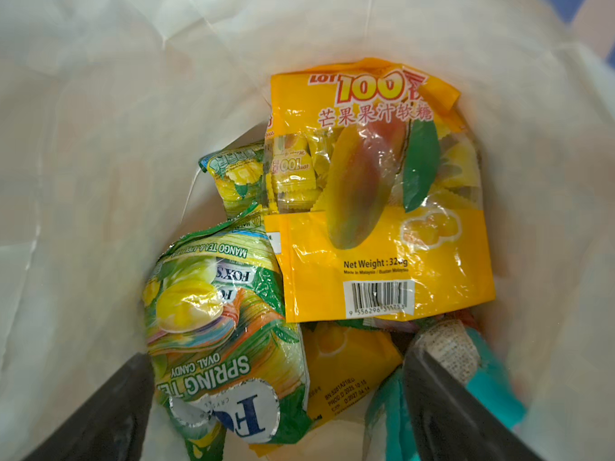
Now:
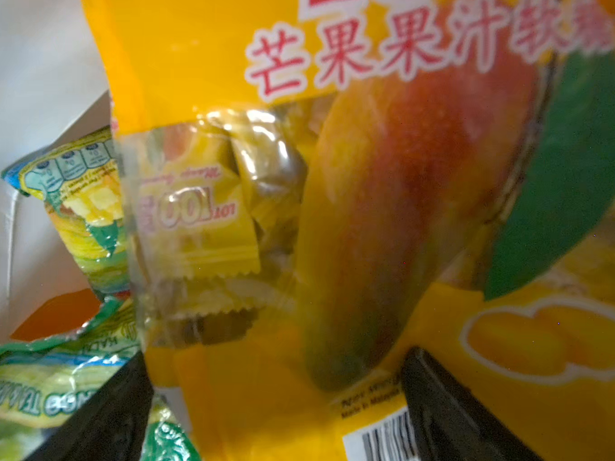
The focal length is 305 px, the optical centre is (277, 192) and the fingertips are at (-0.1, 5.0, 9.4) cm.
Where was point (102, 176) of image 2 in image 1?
[243, 164]
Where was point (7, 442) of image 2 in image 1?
[200, 262]
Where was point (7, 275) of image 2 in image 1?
[183, 211]
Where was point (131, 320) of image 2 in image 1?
[257, 216]
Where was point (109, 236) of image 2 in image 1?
[243, 190]
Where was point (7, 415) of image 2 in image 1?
[199, 254]
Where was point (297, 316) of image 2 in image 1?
[327, 210]
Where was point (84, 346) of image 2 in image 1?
[236, 227]
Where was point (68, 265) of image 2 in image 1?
[215, 208]
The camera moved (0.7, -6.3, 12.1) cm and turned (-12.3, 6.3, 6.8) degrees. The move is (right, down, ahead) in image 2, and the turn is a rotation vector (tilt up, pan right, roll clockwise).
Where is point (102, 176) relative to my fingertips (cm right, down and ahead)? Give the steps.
In image 1: (243, 164)
Lens distortion: small
With the camera's turn undone = (243, 164) rotated by (12.3, -6.3, -6.8) degrees = (199, 101)
Disparity in x = 199 − 102 = 97 px
Pixels from centre = 199 − 277 = -78 px
Depth = (focal length × move right − pixels from centre × move ahead) ÷ disparity = (305 × 0.7 − (-78) × 12.1) ÷ 97 = (213.5 − (-943.8)) ÷ 97 = 1157.3 ÷ 97 = 11.9 cm
Right of the camera = (x − centre x) × depth ÷ focal length = (102 − 277) × 11.9 ÷ 305 = -6.8 cm
Down from the camera = (y − centre y) × depth ÷ focal length = (176 − 192) × 11.9 ÷ 305 = -0.6 cm
From the fingertips = (right, down, depth) − fingertips = (-6.8, -0.6, 11.9) − (-0.1, 5.0, 9.4) = (-6.7, -5.6, 2.5) cm
Is that point where the fingertips would close? no
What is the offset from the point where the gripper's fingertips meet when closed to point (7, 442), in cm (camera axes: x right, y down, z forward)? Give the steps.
In image 1: (200, 262)
Lens distortion: small
With the camera's turn undone = (200, 262) rotated by (12.3, -6.3, -6.8) degrees = (171, 207)
Disparity in y = 207 − 442 = -235 px
Pixels from centre = 207 − 192 = 15 px
Depth = (focal length × move down − pixels from centre × move ahead) ÷ disparity = (305 × (-6.3) − 15 × 12.1) ÷ (-235) = (-1921.5 − 181.5) ÷ (-235) = -2103 ÷ (-235) = 8.9 cm
Right of the camera ≈ -7.9 cm
Down from the camera ≈ 6.9 cm
From the fingertips = (right, down, depth) − fingertips = (-7.9, 6.9, 8.9) − (-0.1, 5.0, 9.4) = (-7.8, 1.9, -0.5) cm
Is that point where the fingertips would close? no
